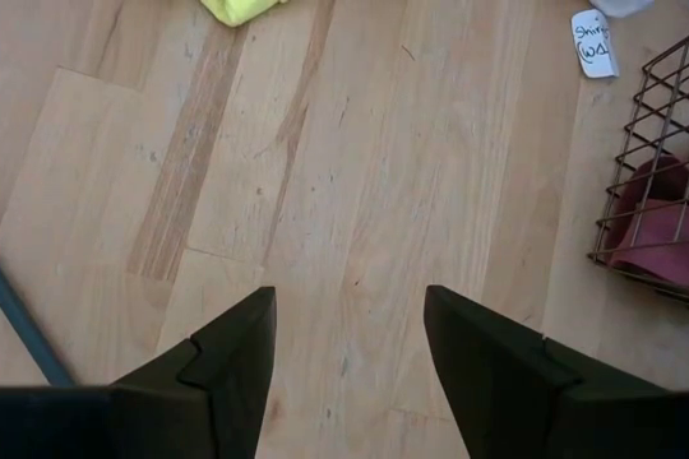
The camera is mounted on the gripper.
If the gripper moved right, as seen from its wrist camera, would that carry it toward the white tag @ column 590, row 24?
yes
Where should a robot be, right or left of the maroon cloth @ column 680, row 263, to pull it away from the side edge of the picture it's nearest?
left
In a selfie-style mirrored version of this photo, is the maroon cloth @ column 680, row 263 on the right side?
no
